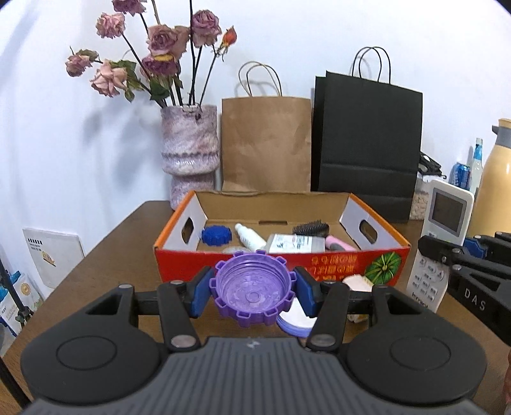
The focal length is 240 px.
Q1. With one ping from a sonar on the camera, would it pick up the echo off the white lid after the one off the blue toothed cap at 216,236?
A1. no

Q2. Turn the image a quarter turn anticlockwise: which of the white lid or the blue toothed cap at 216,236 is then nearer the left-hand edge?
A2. the blue toothed cap

